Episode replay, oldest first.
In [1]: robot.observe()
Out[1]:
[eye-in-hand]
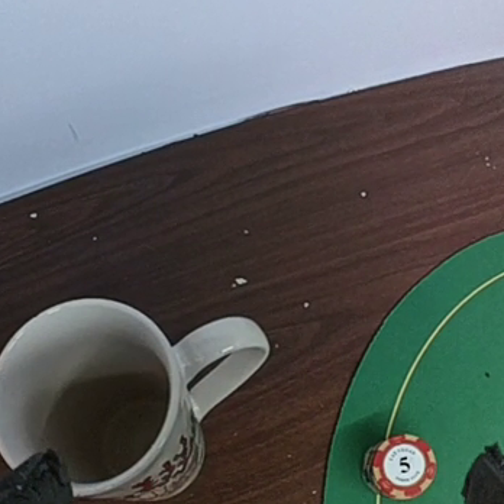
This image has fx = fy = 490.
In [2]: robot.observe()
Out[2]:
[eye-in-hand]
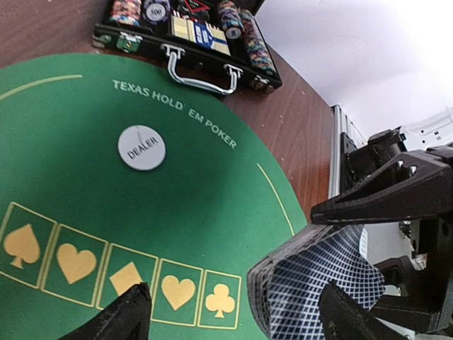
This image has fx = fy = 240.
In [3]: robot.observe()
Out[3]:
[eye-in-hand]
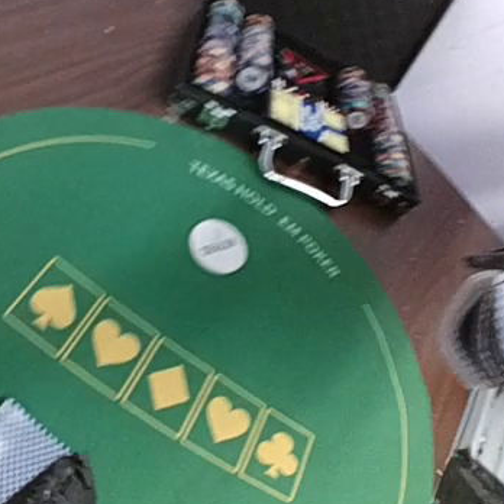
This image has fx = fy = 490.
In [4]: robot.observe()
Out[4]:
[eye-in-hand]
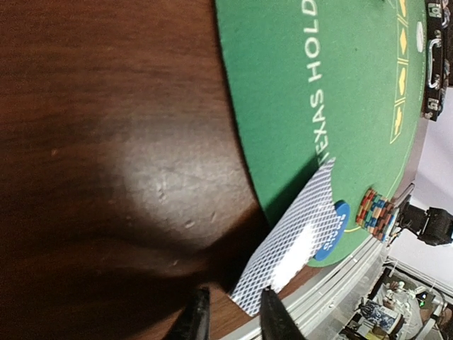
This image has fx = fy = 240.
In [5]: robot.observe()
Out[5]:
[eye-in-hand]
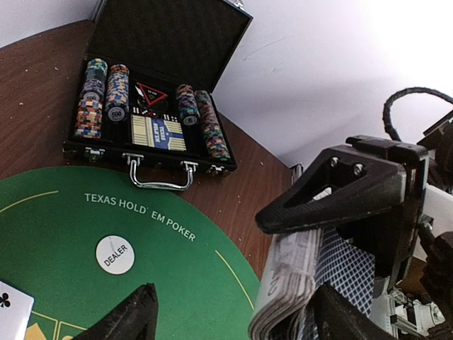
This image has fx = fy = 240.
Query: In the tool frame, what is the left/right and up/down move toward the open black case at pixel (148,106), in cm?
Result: 15.4 left / 3.6 up
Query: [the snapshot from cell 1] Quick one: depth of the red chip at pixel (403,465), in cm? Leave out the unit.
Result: 26.6
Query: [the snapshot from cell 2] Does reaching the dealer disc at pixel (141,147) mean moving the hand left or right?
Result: left
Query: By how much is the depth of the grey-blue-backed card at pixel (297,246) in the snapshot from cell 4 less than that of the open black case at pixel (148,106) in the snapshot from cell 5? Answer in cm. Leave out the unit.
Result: 26.7
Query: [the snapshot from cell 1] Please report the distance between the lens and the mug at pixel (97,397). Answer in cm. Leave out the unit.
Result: 29.1
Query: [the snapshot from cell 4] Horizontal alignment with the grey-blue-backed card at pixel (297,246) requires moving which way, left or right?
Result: right
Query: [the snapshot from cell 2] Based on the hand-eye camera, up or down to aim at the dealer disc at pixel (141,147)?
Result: up
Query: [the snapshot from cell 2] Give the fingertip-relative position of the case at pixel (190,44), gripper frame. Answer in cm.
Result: 6.0 left / 12.6 up / 24.9 forward
